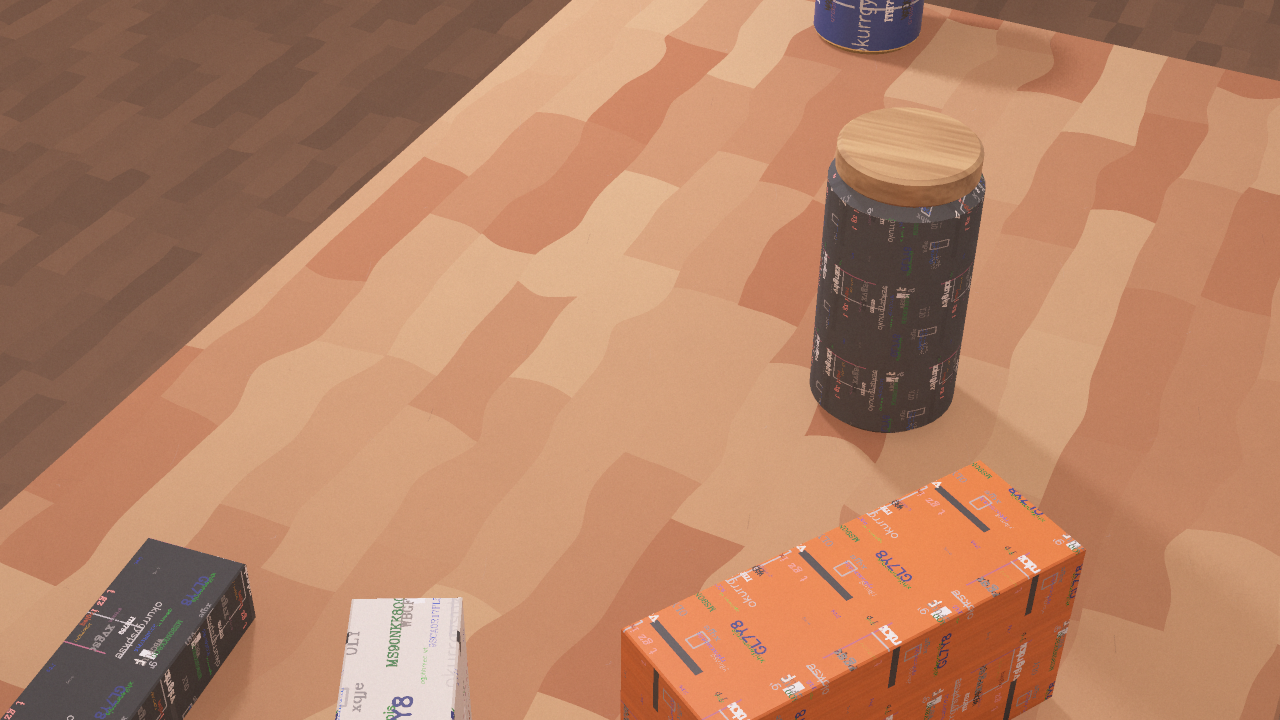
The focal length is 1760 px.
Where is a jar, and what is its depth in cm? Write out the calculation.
Location: (896, 268)
Endpoints: (881, 432), (914, 108)
Size in pixels = √((914 - 881)² + (432 - 108)²) = 326 px
Real size ≈ 16.2 cm
Distance = focal length × real size / size in pixels = 1760 × 16.2 / 326 = 87.5 cm
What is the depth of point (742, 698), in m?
0.639
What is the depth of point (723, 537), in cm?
83.3
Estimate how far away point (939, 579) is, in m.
0.687
